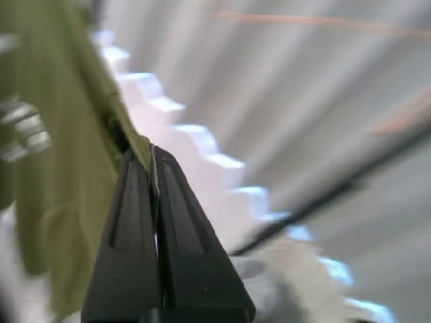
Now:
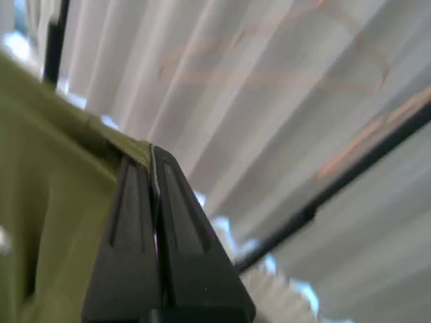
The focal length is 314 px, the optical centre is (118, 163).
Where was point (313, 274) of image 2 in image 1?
[348, 251]
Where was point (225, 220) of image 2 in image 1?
[259, 189]
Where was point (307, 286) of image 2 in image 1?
[340, 264]
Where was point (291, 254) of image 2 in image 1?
[325, 227]
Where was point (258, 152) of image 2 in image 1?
[302, 118]
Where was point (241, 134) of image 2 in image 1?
[285, 98]
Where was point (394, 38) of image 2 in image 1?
out of view
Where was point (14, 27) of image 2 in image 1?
out of view
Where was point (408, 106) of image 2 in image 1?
out of view
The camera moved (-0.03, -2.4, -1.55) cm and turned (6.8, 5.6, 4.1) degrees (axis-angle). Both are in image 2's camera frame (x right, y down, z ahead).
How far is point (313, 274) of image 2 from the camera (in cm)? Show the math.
In image 1: (348, 251)
Lens distortion: too large to triangulate
Depth: about 125.3 cm
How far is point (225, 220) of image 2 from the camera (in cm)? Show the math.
In image 1: (259, 189)
Lens distortion: small
Corrected for the turn = (259, 189) rotated by (-6.8, -5.6, -4.1) degrees = (228, 216)
Disparity in y = 216 - 220 = -4 px, too small to triangulate
Depth: about 143.7 cm
